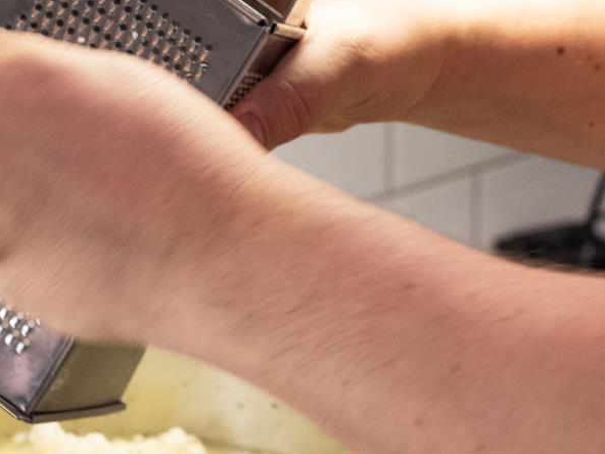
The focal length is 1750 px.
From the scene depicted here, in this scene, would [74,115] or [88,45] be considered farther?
[88,45]

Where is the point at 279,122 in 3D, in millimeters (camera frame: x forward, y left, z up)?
(739, 10, 44)

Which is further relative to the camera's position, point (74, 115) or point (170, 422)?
point (170, 422)

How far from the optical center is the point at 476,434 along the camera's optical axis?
19.0 inches

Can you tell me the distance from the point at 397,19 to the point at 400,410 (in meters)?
0.34

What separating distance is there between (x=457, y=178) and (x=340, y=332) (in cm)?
91

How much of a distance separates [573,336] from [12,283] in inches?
7.1

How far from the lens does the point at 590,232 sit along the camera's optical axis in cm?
144

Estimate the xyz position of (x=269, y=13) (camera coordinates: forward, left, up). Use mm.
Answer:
(646, 12, 78)

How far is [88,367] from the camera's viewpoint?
0.65 meters

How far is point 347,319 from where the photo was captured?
0.50 m

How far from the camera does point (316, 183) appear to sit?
528mm

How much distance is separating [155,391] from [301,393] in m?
0.40

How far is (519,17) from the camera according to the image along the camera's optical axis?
0.86 metres

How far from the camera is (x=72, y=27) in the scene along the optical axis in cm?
64

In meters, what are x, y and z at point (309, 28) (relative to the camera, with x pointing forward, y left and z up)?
(0.75, 0.00, 0.09)

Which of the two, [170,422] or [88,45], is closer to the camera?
[88,45]

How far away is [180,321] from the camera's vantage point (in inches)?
20.6

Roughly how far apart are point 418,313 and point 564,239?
3.19ft

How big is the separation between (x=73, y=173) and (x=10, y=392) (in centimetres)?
13

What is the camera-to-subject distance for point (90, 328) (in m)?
0.54

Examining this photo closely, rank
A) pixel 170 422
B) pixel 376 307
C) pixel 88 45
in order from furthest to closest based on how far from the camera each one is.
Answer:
pixel 170 422 > pixel 88 45 > pixel 376 307

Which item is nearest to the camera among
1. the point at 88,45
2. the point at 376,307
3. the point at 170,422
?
the point at 376,307
